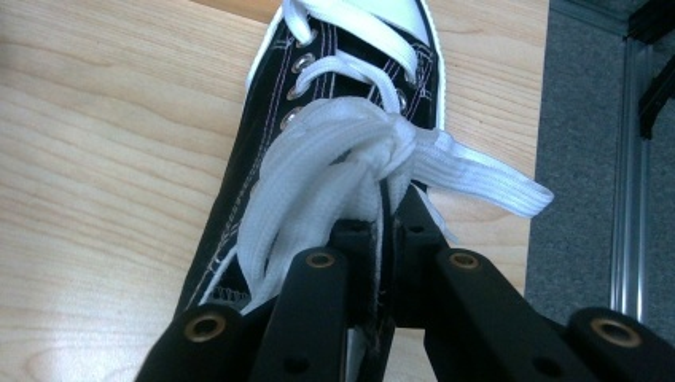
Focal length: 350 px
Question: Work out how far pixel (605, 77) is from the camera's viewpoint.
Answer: approximately 1072 millimeters

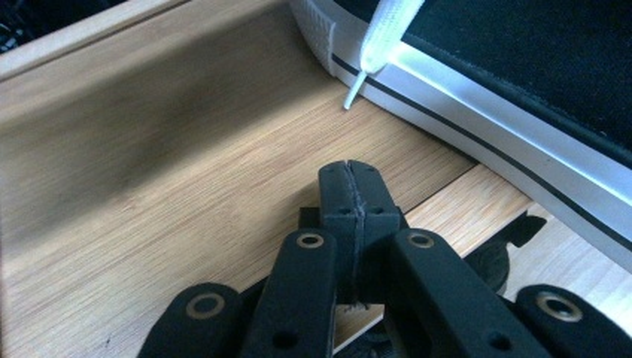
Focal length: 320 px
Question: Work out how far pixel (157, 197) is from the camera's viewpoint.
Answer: approximately 126 millimeters

